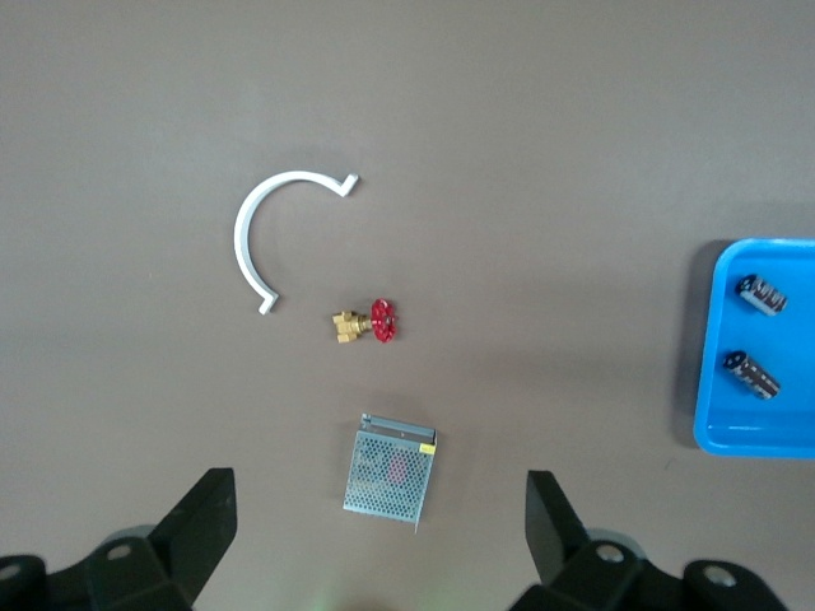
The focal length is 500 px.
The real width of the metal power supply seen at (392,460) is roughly 97 mm.
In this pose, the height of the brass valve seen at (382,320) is 46 mm.
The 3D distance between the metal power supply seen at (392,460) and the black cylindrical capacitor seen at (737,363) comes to 430 mm.
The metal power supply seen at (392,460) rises 37 mm from the table.
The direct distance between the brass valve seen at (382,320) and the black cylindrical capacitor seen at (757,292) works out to 427 mm.
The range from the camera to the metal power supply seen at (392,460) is 615 mm.
